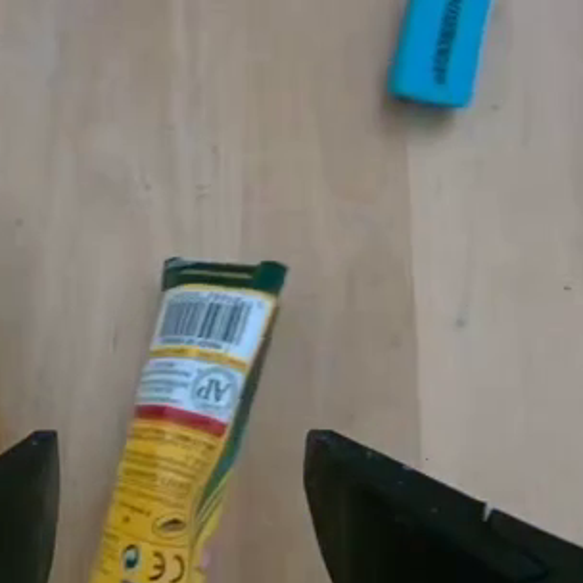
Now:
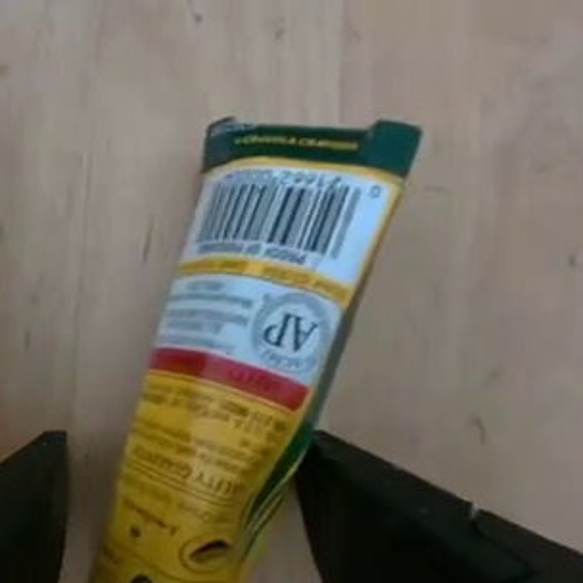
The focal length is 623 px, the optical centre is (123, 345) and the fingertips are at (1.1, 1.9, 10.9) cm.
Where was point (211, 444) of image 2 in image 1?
[168, 459]
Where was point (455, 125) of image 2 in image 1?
[317, 254]
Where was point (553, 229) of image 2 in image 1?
[380, 322]
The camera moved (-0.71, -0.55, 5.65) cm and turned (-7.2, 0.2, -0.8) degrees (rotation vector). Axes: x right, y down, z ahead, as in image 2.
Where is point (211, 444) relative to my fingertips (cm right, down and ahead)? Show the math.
Match in image 1: (168, 459)
Lens distortion: small
Without the rotation = (168, 459) rotated by (7.2, -0.2, 0.8) degrees = (164, 380)
Shift in y = 380 − 444 = -64 px
Pixels from centre = 380 − 345 = 35 px
Depth = (focal length × move down − pixels from centre × move ahead) ÷ shift = (623 × (-0.55) − 35 × 5.65) ÷ (-64) = (-342.65 − 197.75) ÷ (-64) = -540.4 ÷ (-64) = 8.4 cm
Right of the camera = (x − centre x) × depth ÷ focal length = (211 − 123) × 8.4 ÷ 623 = 1.2 cm
Down from the camera = (y − centre y) × depth ÷ focal length = (444 − 345) × 8.4 ÷ 623 = 1.3 cm
From the fingertips = (right, down, depth) − fingertips = (1.2, 1.3, 8.4) − (1.1, 1.9, 10.9) = (0.1, -0.6, -2.5) cm
Would the fingertips close on that exact spot? maybe
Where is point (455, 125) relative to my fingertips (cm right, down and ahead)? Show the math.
Match in image 1: (317, 254)
Lens distortion: small
Without the rotation = (317, 254) rotated by (7.2, -0.2, 0.8) degrees = (322, 175)
Shift in x = 322 − 455 = -133 px
Pixels from centre = 322 − 123 = 199 px
Depth = (focal length × move right − pixels from centre × move ahead) ÷ shift = (623 × (-0.71) − 199 × 5.65) ÷ (-133) = (-442.33 − 1124.35) ÷ (-133) = -1566.68 ÷ (-133) = 11.8 cm
Right of the camera = (x − centre x) × depth ÷ focal length = (455 − 123) × 11.8 ÷ 623 = 6.3 cm
Down from the camera = (y − centre y) × depth ÷ focal length = (125 − 345) × 11.8 ÷ 623 = -4.2 cm
From the fingertips = (right, down, depth) − fingertips = (6.3, -4.2, 11.8) − (1.1, 1.9, 10.9) = (5.2, -6.1, 0.9) cm
Would the fingertips close on that exact spot? no
